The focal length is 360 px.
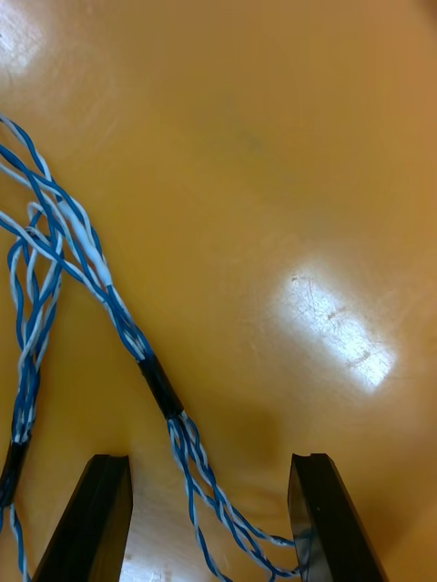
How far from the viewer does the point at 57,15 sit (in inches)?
3.20

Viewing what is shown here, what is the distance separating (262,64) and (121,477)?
0.112 metres

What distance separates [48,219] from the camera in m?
0.085

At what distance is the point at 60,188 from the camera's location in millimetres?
86

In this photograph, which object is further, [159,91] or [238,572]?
[238,572]

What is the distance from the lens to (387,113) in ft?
0.331

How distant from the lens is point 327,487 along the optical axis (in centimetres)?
8.8

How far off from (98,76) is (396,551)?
0.180 metres

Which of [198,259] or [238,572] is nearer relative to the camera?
[198,259]

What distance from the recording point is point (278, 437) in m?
0.112

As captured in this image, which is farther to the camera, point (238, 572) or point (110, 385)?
point (238, 572)

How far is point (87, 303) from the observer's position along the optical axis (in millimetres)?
93

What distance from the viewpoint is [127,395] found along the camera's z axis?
9.9cm

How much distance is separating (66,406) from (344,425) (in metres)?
0.086

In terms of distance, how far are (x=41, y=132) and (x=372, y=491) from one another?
15.0 cm

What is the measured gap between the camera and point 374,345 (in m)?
0.113

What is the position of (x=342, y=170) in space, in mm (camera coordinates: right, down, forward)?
(37, -34, 101)

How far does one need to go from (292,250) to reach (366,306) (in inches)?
1.20

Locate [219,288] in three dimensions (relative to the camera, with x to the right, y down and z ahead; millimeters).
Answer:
(3, -1, 100)

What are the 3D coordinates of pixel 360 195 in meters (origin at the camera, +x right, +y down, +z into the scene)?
(0.044, -0.028, 0.104)

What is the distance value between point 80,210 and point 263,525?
0.112m
